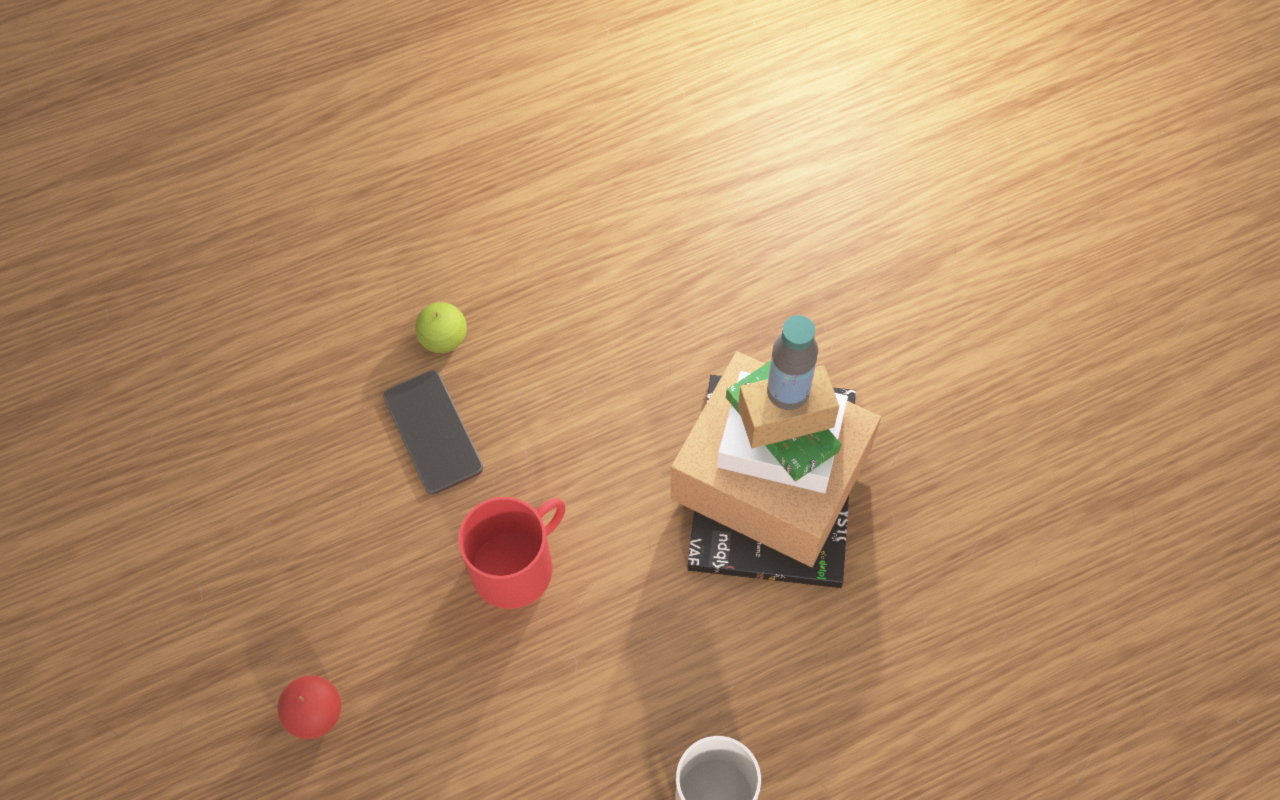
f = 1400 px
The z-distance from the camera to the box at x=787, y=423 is 4.5 ft.
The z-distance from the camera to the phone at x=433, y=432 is 5.3 ft.
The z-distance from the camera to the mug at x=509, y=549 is 5.1 ft.
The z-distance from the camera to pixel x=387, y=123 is 6.0 ft.
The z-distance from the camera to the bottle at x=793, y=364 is 4.3 ft.
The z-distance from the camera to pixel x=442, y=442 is 5.3 ft.
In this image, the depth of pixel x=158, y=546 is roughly 5.1 ft.
